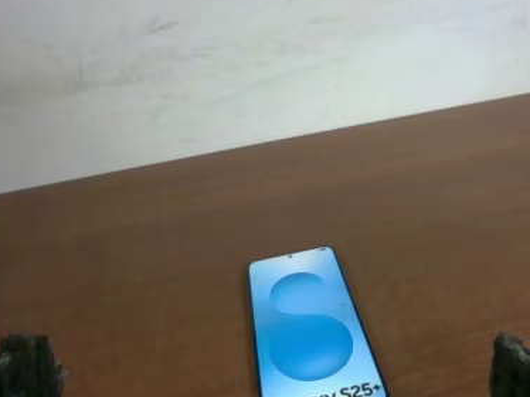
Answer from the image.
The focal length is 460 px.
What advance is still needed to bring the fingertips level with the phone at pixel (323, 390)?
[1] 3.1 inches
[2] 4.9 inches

2

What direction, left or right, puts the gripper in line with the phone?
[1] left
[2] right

2

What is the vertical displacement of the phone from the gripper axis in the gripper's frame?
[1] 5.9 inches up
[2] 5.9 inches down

2

